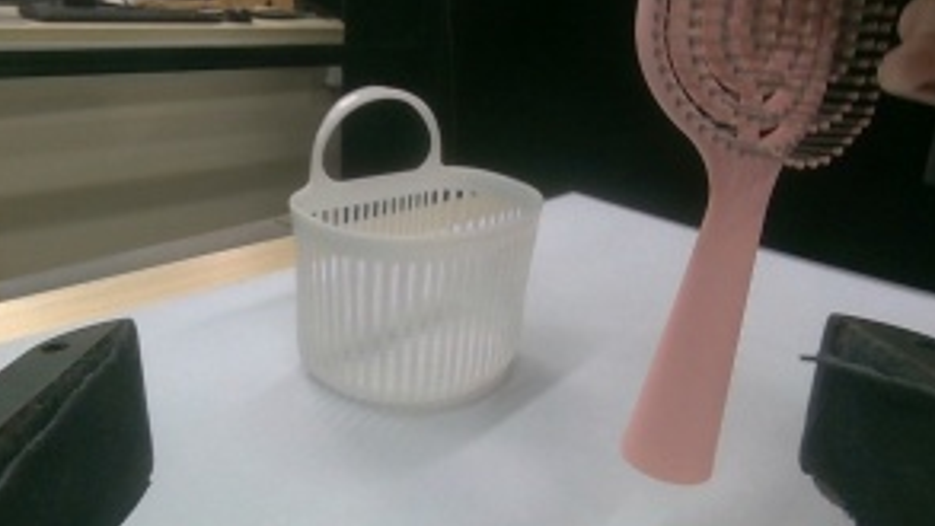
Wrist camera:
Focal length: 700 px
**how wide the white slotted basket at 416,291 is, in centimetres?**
11.7 cm

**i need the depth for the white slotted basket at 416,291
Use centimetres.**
30.9 cm

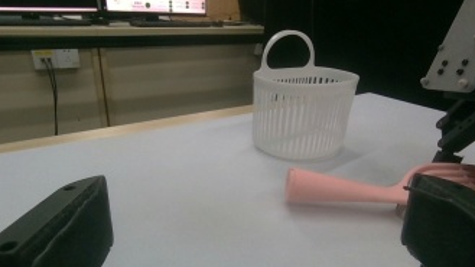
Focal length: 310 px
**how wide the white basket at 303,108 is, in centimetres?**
12.0 cm

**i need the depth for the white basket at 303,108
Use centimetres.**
34.5 cm

